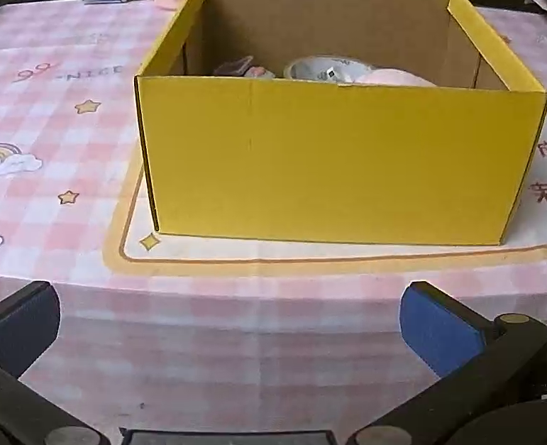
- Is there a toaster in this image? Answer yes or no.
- no
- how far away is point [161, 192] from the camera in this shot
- That's 13.0 inches.
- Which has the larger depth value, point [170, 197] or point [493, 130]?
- Farther: point [170, 197]
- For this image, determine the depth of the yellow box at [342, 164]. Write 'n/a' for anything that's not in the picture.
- I'd estimate 12.1 inches.
